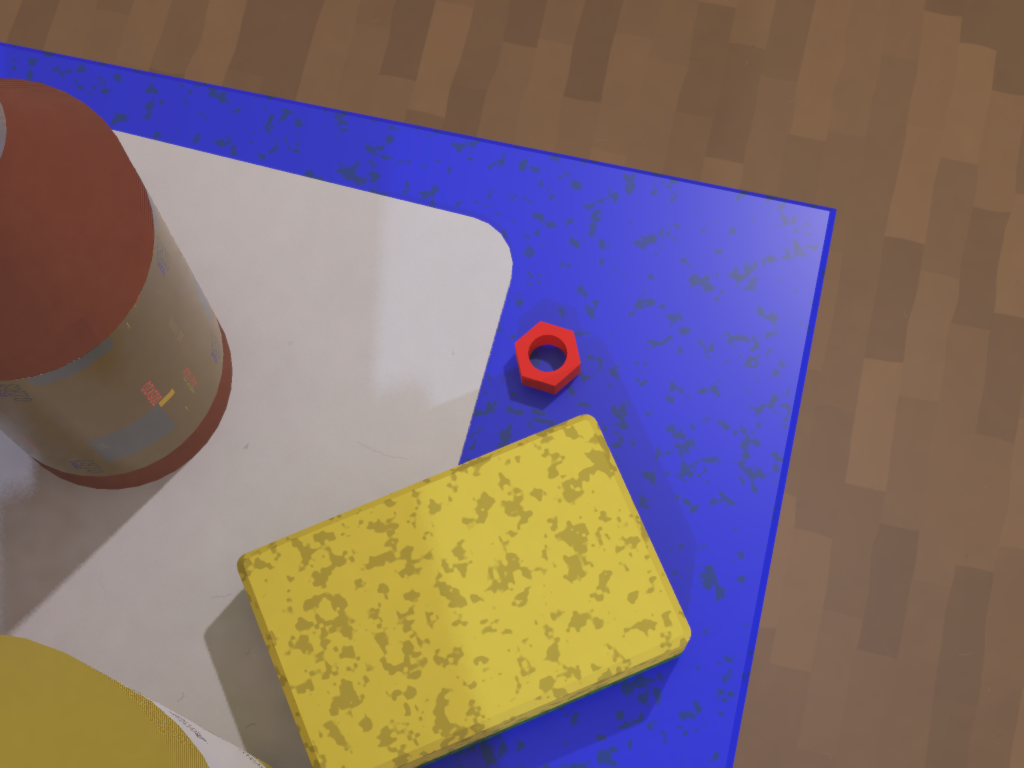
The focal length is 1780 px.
Please compare pixel [26, 205] and the nut near [556, 339] and say which is nearer to the camera.
(A) the nut near [556, 339] (B) pixel [26, 205]
Answer:
B
What distance is the sponge near [464, 603] from the camera at?
(A) 9 in (B) 17 in (C) 34 in (D) 69 in
Answer:
B
Which is further off, pixel [191, 342] or pixel [232, 175]?
(A) pixel [232, 175] (B) pixel [191, 342]
Answer:
A
Does the camera see pixel [39, 655] at a greater distance than pixel [29, 459]?
(A) Yes (B) No
Answer:
B
Give me the range from the camera to pixel [449, 549].
(A) 32 in (B) 17 in
Answer:
B
Tell me the distance from the viewpoint to pixel [696, 290].
(A) 19 in (B) 33 in
Answer:
A
Please estimate how far pixel [191, 342] lies from the nut near [556, 339].
(A) 13 in (B) 4 in (C) 24 in (D) 7 in
Answer:
B
How far off is pixel [232, 175] from the sponge near [464, 603]?
(A) 6 in (B) 3 in (C) 1 in (D) 2 in
Answer:
A
